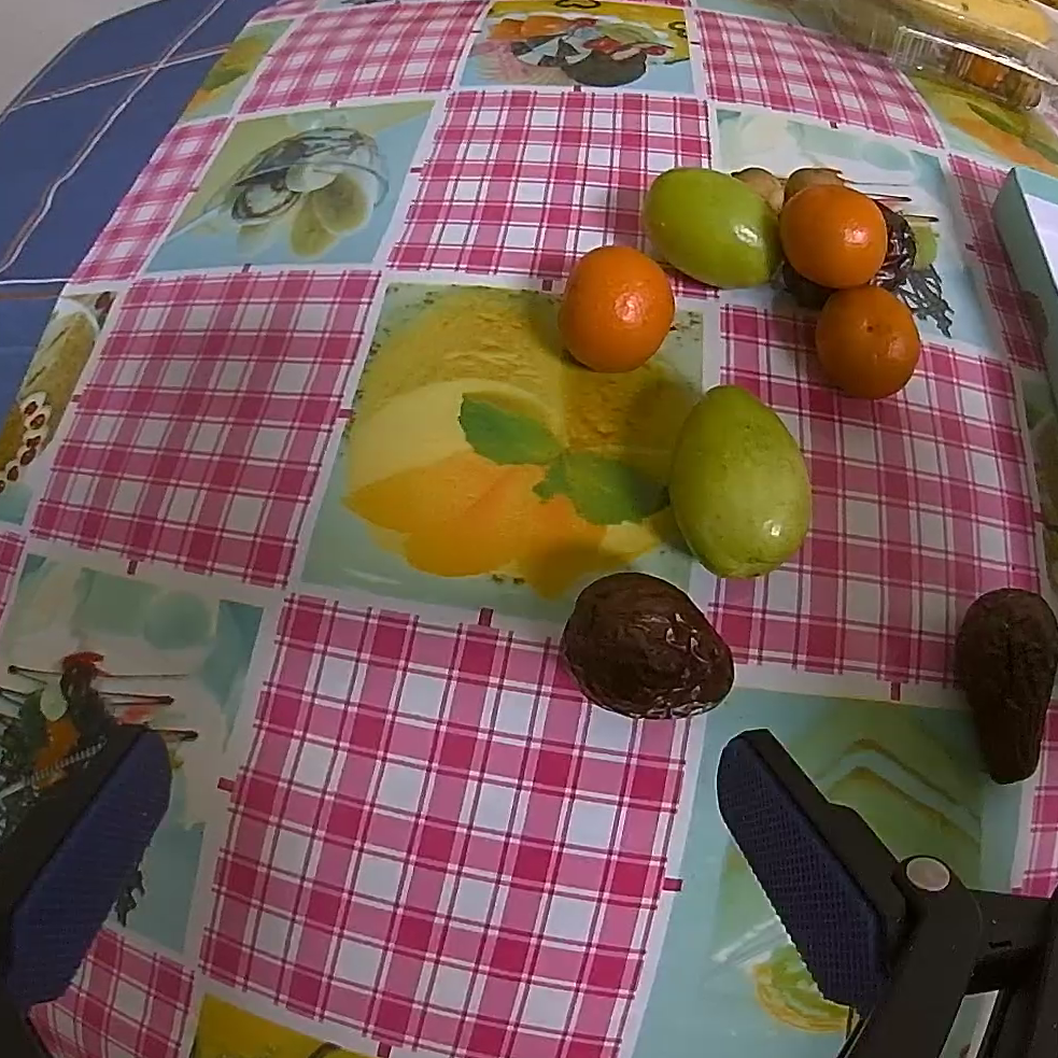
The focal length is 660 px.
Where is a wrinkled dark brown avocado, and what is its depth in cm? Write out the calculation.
Pixel: (646, 645)
Endpoints: (584, 696), (700, 610)
Size in pixels = sqrt((700 - 584)^2 + (696 - 610)^2) = 144 px
True size: about 3.5 cm
Depth = focal length * true size / size in pixels = 660 * 3.5 / 144 = 16.0 cm
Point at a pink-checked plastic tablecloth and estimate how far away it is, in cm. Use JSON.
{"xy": [427, 747], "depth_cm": 17.7}
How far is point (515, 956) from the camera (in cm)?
15.0
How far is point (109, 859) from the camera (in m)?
0.079
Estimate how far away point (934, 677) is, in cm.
15.3
